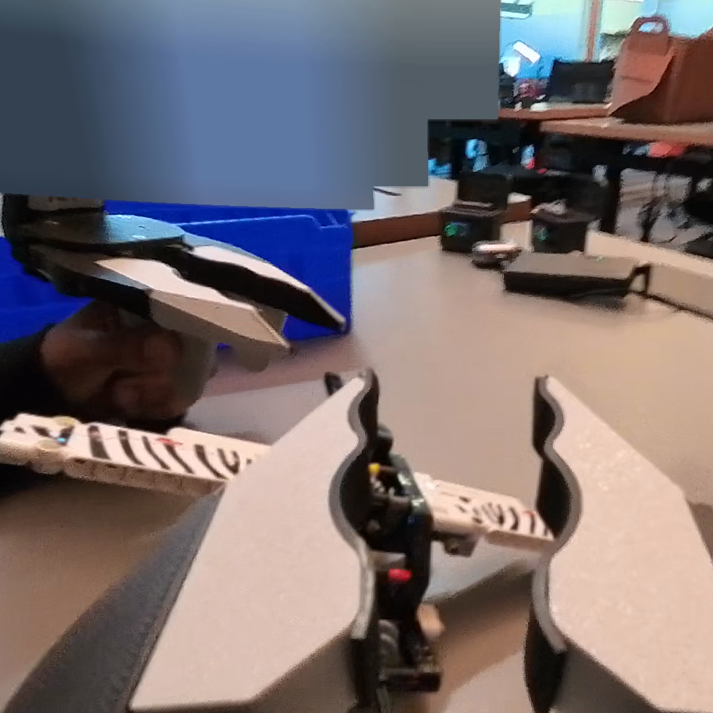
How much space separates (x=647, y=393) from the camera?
0.375 metres

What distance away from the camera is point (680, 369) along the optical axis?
15.79 inches

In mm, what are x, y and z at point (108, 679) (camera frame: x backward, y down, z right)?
(-67, 38, -28)

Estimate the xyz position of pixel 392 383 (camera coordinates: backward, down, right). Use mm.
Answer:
(-424, 22, 32)

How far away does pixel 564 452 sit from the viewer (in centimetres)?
9.7

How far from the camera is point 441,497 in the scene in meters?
0.225

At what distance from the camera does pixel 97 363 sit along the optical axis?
0.330 meters

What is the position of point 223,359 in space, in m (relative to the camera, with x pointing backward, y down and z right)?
(-0.487, 0.007, -0.099)

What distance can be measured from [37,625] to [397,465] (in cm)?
16.2

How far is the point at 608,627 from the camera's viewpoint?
6.3 centimetres

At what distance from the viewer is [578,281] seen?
0.546 meters

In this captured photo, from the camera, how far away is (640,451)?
12.31 inches

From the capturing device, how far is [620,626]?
6.3cm
